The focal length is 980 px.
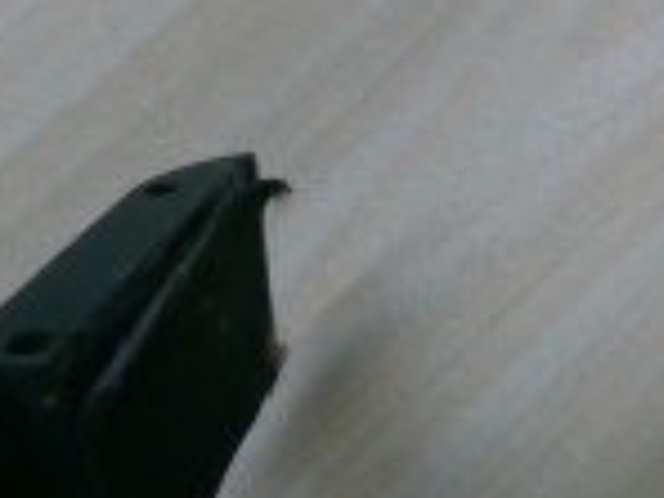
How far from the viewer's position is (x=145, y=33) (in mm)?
141

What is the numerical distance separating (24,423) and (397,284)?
0.197ft

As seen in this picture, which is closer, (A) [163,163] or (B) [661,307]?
(B) [661,307]

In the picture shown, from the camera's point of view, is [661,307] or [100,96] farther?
[100,96]

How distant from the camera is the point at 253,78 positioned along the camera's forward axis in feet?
0.446

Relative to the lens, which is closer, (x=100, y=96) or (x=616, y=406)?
(x=616, y=406)

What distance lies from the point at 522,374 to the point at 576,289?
0.48 inches

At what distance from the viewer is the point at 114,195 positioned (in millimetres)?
136

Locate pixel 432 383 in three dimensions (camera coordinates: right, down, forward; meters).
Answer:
(0.012, 0.016, 0.119)

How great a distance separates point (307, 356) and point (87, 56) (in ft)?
0.175

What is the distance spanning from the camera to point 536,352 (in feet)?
0.384

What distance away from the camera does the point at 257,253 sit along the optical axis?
0.317 feet

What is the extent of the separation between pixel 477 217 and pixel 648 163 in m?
0.023

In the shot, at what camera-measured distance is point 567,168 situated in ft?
0.400

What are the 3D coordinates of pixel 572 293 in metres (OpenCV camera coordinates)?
(0.029, 0.006, 0.118)

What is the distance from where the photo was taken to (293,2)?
13.8cm

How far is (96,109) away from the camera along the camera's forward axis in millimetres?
140

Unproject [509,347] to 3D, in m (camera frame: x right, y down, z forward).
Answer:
(0.021, 0.012, 0.118)

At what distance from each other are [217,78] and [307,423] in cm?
4.8

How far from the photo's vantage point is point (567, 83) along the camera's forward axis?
125 millimetres
